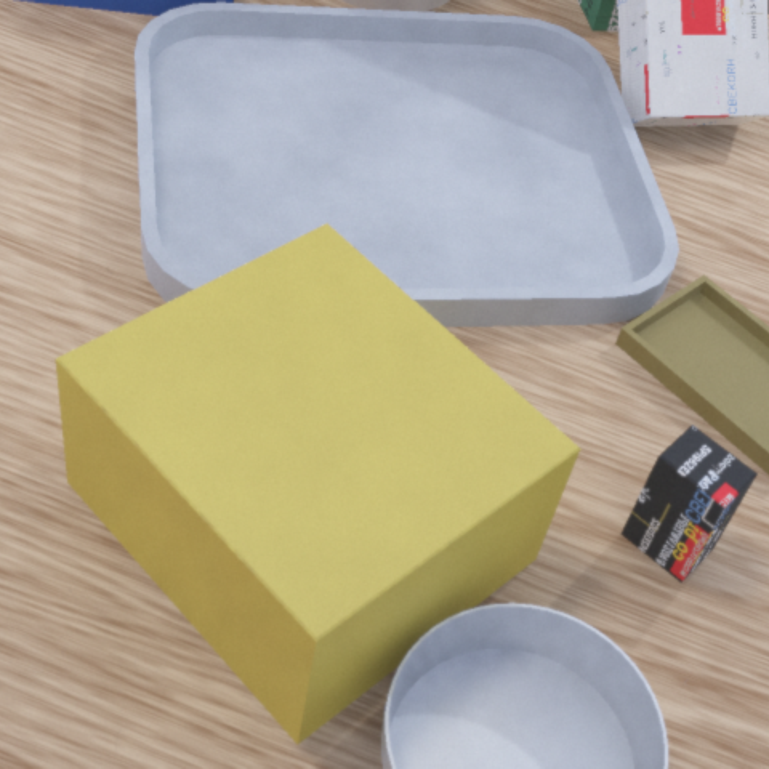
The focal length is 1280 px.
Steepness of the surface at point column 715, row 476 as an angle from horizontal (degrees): 0
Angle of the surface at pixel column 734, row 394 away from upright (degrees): 90
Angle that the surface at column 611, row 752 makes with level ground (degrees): 0
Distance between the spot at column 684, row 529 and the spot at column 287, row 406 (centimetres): 17.1
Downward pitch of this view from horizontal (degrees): 49
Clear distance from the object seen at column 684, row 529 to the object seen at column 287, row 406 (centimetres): 4.1
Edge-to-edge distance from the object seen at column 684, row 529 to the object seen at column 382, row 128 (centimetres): 10.7
